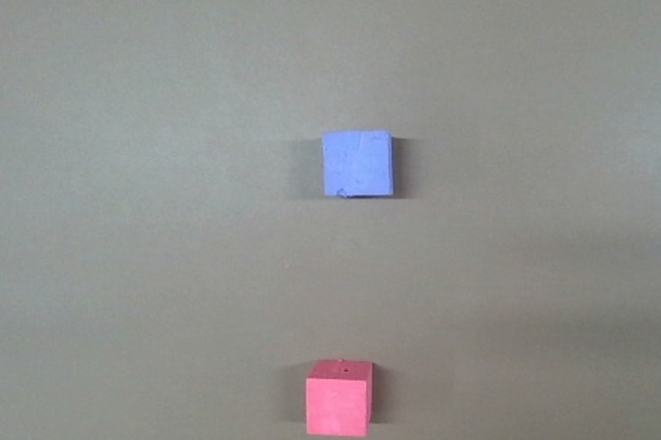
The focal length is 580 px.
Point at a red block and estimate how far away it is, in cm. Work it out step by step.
Position in the image: (338, 399)
Endpoints: (339, 360), (339, 436)
Size in pixels = 436 - 360 = 76 px
Real size: about 7.8 cm
Depth = focal length * real size / size in pixels = 580 * 7.8 / 76 = 59.5 cm
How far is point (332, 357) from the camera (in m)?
0.623
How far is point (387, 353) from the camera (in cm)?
62.0
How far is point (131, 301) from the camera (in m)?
0.617
